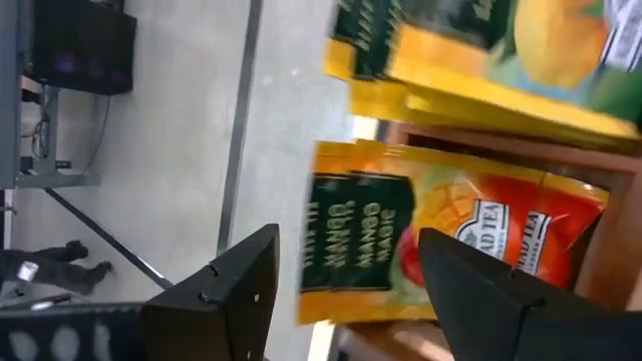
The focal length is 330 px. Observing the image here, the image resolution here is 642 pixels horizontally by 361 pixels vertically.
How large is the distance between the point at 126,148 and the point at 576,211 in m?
2.386

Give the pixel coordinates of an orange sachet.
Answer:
(451, 226)

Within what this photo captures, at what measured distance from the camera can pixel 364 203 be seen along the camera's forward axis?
0.111 metres

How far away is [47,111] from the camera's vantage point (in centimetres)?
214.7

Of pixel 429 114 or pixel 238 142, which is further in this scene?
pixel 238 142

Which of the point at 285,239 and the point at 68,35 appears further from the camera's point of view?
the point at 68,35

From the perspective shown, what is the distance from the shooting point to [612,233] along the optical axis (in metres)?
0.092

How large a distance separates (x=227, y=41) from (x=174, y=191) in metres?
0.834

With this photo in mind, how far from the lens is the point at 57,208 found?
275.8 centimetres

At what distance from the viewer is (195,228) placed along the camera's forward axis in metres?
1.664

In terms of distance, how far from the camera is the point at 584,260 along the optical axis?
0.321 feet

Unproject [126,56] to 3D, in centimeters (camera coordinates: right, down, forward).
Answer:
(-118.6, -76.7, 193.7)

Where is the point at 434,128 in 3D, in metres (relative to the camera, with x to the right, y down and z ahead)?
(0.040, -0.020, 0.116)

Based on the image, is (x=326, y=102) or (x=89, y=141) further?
(x=89, y=141)

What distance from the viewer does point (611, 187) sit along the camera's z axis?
9.3cm

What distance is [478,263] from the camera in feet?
0.256

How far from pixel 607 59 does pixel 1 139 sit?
2620mm

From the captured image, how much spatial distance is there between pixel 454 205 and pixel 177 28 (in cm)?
197.6
